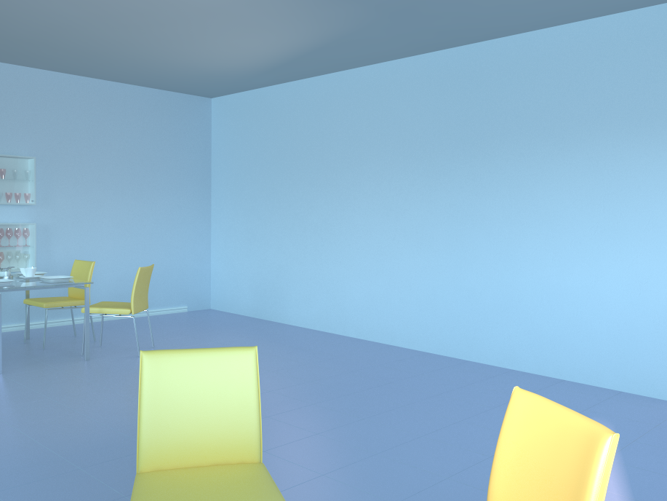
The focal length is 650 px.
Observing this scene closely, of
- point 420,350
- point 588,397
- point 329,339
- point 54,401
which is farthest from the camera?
point 329,339

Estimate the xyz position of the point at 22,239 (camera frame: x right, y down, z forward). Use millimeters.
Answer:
(-2885, -98, 5950)

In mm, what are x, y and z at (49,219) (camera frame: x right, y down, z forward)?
(-2779, -303, 6277)

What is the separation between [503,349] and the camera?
189 inches

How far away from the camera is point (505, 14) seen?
14.5ft

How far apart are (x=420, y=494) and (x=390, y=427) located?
814mm

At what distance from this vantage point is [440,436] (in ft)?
10.7

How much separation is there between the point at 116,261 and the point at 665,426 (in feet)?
17.5

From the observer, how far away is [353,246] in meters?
5.93

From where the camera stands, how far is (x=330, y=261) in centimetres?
616

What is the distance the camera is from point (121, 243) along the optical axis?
6.83 m

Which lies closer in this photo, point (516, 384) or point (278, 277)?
point (516, 384)

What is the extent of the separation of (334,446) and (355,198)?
3.13 meters

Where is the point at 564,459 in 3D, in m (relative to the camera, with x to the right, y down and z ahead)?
(0.46, 0.42, 1.29)

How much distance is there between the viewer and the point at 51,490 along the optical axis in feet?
8.39

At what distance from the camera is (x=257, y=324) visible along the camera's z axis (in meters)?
6.63

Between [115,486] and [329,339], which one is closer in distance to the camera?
[115,486]

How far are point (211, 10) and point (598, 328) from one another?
132 inches

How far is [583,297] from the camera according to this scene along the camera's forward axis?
435 cm

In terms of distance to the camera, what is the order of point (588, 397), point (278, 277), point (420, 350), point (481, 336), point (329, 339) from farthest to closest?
point (278, 277)
point (329, 339)
point (420, 350)
point (481, 336)
point (588, 397)

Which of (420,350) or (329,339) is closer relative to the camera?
(420,350)

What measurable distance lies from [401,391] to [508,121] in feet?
7.21

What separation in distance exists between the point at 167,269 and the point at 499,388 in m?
4.29
